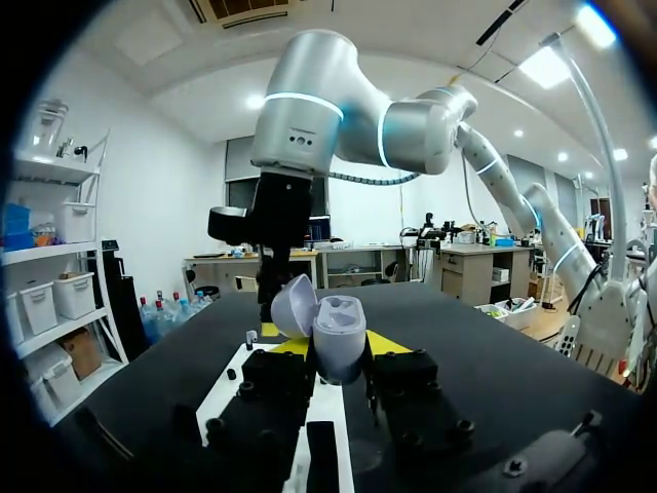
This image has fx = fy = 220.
Prompt: Where along the depth axis is pixel (269, 141), counting from the camera?
Response: 0.18 meters

Prompt: Tell me the distance between pixel (318, 261) and pixel (380, 69).
Response: 2.25 meters

Prompt: Which is further into the scene, pixel (380, 69) or pixel (329, 239)?
Response: Pixel (329, 239)

Prompt: How much is the distance from pixel (392, 266) to pixel (329, 239)?
Response: 1.00 meters

